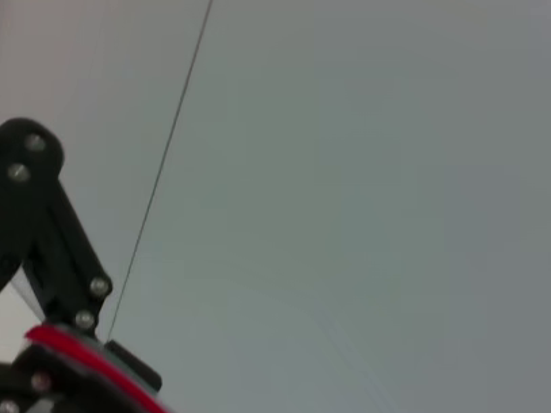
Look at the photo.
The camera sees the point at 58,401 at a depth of nineteen centimetres.
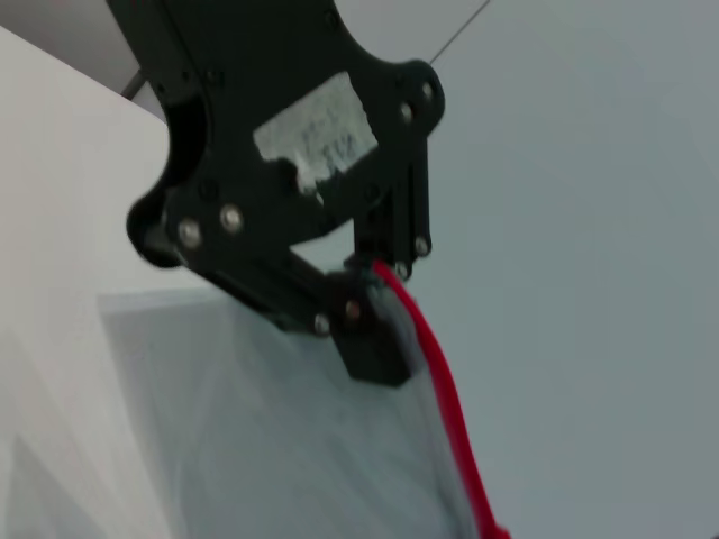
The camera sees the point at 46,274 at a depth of forty-eight centimetres.
